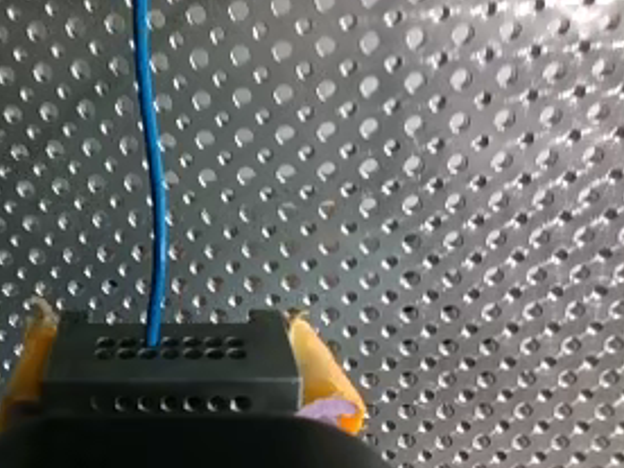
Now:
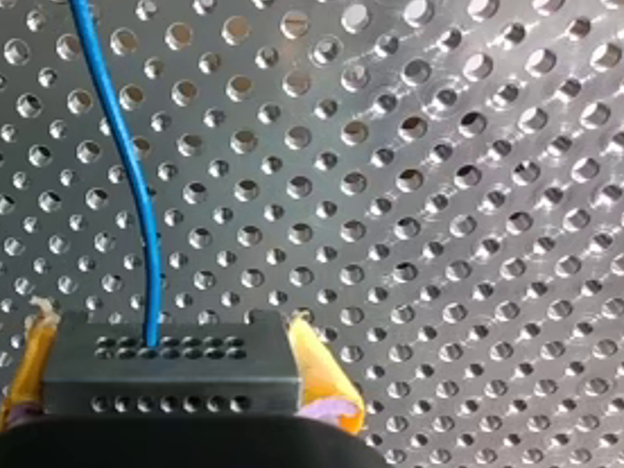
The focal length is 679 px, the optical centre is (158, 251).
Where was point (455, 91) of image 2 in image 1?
[432, 392]
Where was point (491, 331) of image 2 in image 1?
out of view
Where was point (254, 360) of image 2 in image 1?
on the gripper
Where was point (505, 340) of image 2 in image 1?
out of view
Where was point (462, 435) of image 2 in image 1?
out of view
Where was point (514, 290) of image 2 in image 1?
out of view
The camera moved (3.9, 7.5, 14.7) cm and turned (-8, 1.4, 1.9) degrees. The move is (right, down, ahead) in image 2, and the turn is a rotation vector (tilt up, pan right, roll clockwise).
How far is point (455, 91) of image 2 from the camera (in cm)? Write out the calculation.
Match in image 1: (432, 392)
Lens distortion: small
Corrected for the turn = (432, 392) rotated by (8, -1.4, -1.9) degrees = (411, 286)
Disparity in y = 286 - 91 = 195 px
Pixels from centre = 286 - 251 = 35 px
Depth = (focal length * move down - pixels from centre * move ahead) / disparity = (679 * 7.5 - 35 * 14.7) / 195 = (5092.5 - 514.5) / 195 = 4578 / 195 = 23.5 cm
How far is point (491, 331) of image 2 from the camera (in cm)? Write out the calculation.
Match in image 1: out of view, so can't triangulate
Depth: about 28.3 cm
